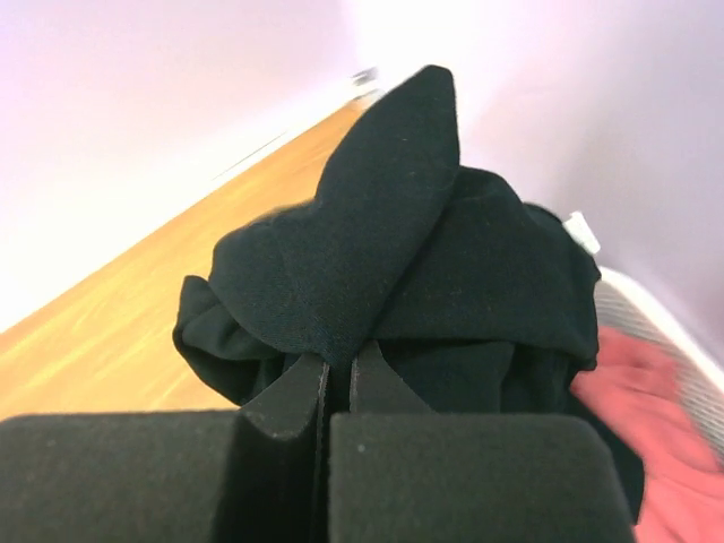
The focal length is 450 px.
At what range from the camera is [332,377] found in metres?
0.100

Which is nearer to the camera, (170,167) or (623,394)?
(623,394)

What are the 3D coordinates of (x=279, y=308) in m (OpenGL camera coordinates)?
(-0.021, -0.009, -0.114)

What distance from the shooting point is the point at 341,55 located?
0.646 metres

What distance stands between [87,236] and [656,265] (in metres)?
0.705

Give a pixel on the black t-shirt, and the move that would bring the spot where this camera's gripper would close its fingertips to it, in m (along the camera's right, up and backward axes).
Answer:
[396, 238], offset (0.014, 0.029, 0.031)

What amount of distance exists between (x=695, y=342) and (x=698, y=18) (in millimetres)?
307

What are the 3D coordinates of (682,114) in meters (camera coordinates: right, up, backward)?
(0.206, 0.104, -0.286)

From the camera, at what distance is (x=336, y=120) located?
2.129 ft

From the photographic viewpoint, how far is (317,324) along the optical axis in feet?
0.357

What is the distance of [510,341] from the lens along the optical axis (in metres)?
0.140

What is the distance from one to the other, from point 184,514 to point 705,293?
470mm

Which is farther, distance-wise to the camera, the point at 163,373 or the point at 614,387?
the point at 163,373

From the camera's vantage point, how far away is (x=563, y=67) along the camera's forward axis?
33.7cm

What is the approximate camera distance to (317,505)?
0.211 ft

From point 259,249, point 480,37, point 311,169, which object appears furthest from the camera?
point 311,169

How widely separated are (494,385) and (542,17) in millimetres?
305

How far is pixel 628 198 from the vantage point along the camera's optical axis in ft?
1.227
